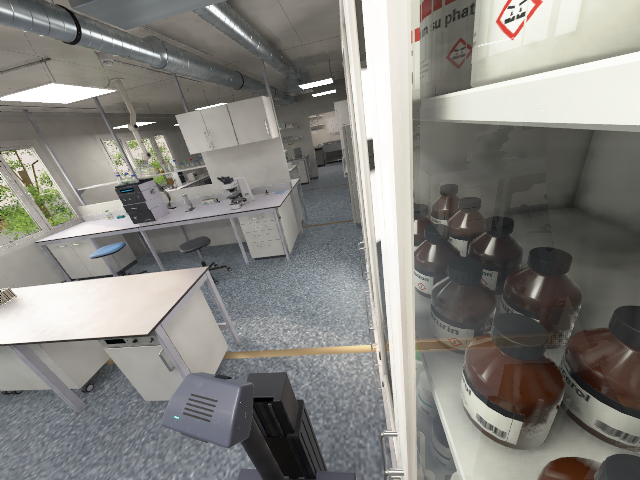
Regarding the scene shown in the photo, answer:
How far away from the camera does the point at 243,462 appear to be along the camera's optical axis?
5.128 ft

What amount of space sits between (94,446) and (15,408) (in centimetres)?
121.1

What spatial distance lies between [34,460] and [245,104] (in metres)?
3.987

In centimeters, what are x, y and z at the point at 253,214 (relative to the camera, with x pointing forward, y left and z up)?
(354.3, 96.6, 37.1)

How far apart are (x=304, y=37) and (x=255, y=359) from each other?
4.030 m

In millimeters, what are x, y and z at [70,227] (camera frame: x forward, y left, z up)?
(4670, 4780, 239)

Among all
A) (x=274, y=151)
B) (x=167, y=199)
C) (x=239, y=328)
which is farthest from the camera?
(x=167, y=199)

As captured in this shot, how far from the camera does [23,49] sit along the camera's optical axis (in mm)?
2204

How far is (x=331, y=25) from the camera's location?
3.089 metres

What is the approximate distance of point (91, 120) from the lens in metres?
5.305

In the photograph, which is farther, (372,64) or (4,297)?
(4,297)

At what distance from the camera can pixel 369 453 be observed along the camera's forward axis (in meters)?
1.489

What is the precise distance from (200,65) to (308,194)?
15.088ft

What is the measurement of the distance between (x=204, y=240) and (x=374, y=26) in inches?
148.30

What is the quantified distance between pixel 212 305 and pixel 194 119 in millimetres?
2640

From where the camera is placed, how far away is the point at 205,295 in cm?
337.1

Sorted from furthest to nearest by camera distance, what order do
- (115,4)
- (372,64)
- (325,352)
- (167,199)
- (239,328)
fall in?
(167,199), (239,328), (325,352), (115,4), (372,64)

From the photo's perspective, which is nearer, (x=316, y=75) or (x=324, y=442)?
(x=324, y=442)

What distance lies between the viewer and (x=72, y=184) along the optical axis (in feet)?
15.152

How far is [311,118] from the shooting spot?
423.82 inches

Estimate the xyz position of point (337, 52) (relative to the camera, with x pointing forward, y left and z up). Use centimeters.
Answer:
(441.8, -31.7, 339.7)

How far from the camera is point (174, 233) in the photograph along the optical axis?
488.9 centimetres

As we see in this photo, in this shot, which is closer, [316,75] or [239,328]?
[239,328]
